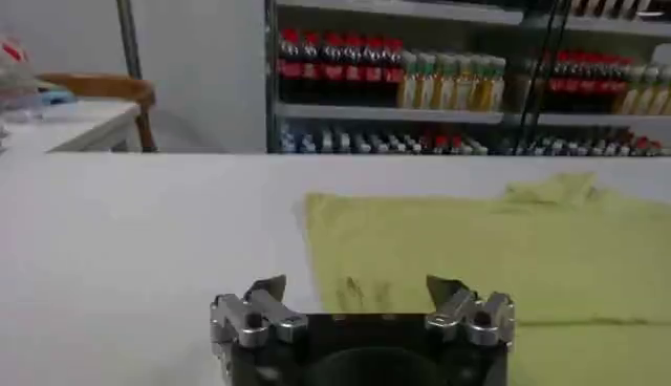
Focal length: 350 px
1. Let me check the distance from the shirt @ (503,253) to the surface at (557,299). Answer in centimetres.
6.6 cm
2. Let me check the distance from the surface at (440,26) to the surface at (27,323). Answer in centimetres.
169.1 cm
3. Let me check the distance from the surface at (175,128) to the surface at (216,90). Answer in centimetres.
29.3 cm
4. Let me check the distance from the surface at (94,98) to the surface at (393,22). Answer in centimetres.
128.6 cm
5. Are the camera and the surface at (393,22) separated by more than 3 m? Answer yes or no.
no
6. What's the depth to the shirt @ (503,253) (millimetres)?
337 mm
